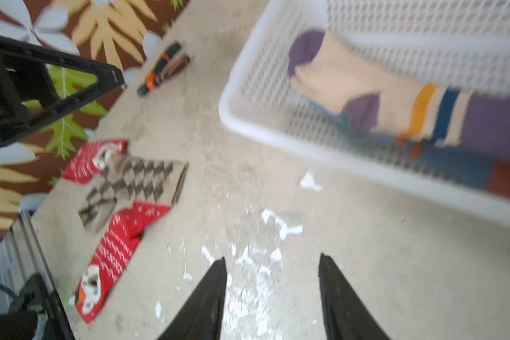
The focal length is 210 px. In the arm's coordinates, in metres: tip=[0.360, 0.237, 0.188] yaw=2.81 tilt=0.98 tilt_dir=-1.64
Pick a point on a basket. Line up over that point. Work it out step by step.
Basket: at (471, 25)
Spot straight below the gripper: (327, 268)
Gap right in the picture ≈ 0.208 m
Gap up in the picture ≈ 0.252 m
Picture right, in the arm's axes = (cos(yaw), sin(yaw)) = (cos(2.81), sin(2.81)) = (-0.946, 0.326)
Picture up, in the arm's axes = (-sin(yaw), cos(yaw)) = (-0.326, -0.946)
Move = gap right · picture right + gap up · picture up = 0.208 · (-0.946, 0.326) + 0.252 · (-0.326, -0.946) = (-0.279, -0.171) m
Goal = tip + move = (0.360, 0.237) + (-0.279, -0.171) = (0.081, 0.066) m
Distance to move = √((-0.279)² + (-0.171)²) = 0.327 m
Lined up already (within 0.02 m)? 0.327 ≥ 0.02, so no
